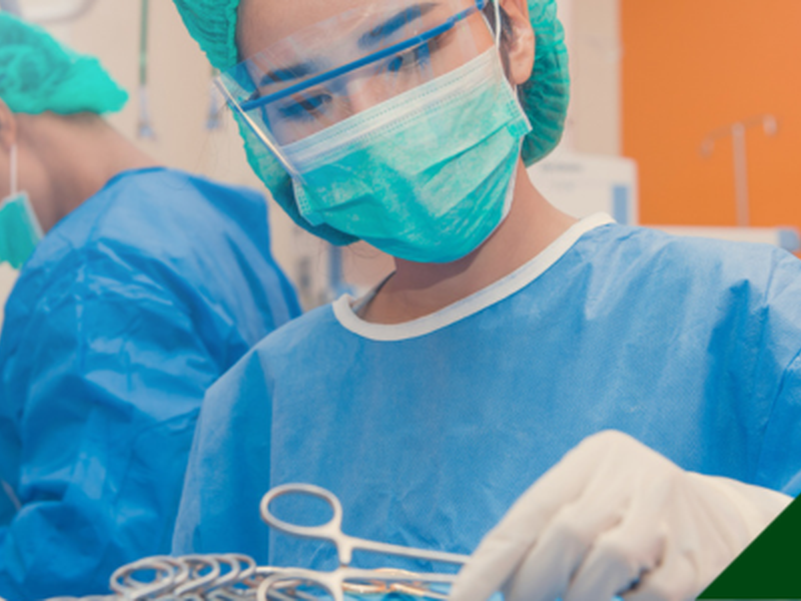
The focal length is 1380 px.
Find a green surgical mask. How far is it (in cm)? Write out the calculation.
Position in the image: (419, 165)
Edge pixels: (303, 215), (525, 119)
Span in pixels = √((525 - 303)² + (215 - 119)²) = 242 px
True span ≈ 14.9 cm
Distance = focal length · true span / span in pixels = 1380 · 14.9 / 242 = 85.0 cm
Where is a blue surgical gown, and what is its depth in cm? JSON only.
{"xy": [535, 391], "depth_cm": 83.3}
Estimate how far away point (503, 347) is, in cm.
85.6
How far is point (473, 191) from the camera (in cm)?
85.4
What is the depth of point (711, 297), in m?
0.810
